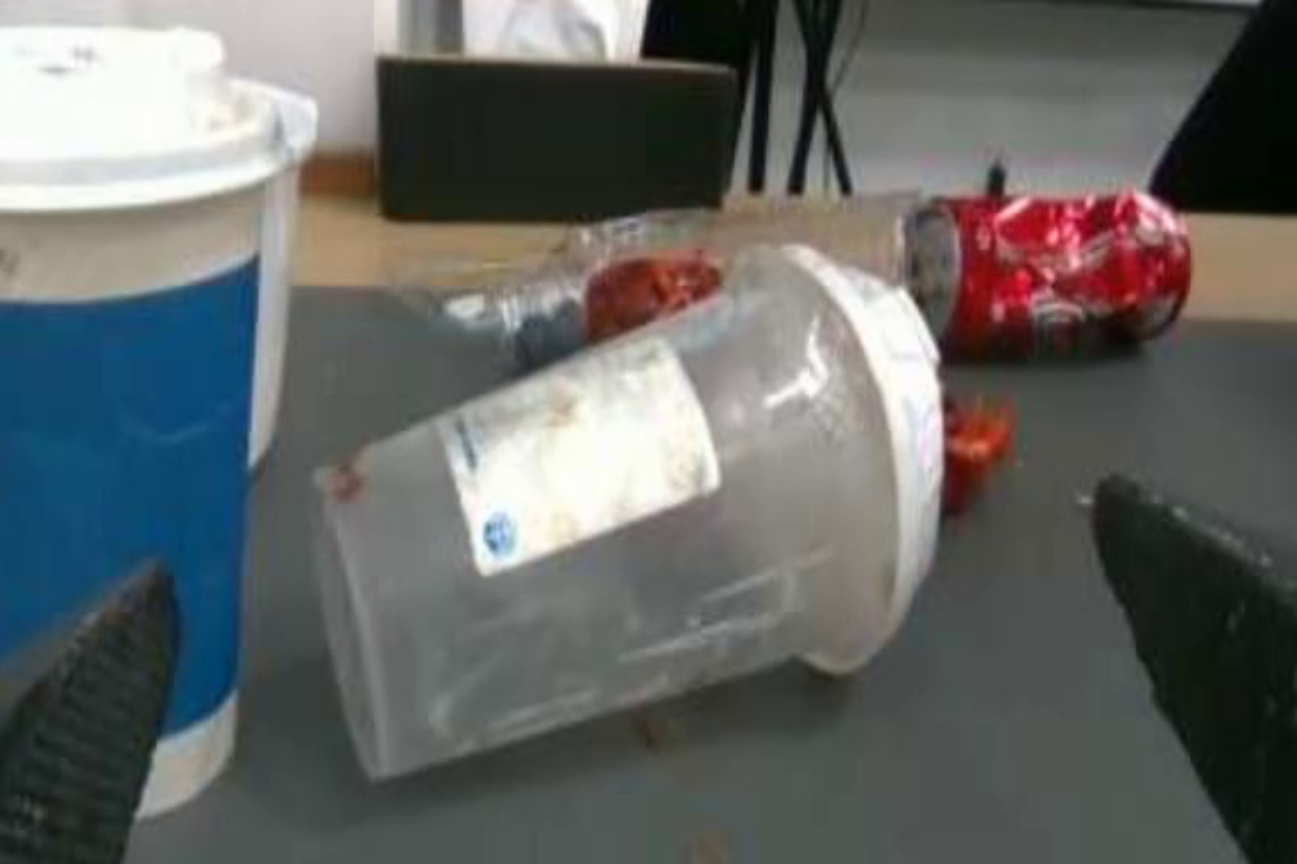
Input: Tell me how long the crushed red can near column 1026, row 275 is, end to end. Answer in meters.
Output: Judging from the image, the crushed red can near column 1026, row 275 is about 0.140 m long.
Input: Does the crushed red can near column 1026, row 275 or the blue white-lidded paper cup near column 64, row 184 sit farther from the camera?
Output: In terms of distance to the camera, between the crushed red can near column 1026, row 275 and the blue white-lidded paper cup near column 64, row 184 the larger belongs to the crushed red can.
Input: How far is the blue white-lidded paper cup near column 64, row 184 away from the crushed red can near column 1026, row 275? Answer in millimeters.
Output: The real-world distance between the blue white-lidded paper cup near column 64, row 184 and the crushed red can near column 1026, row 275 is approximately 446 mm.
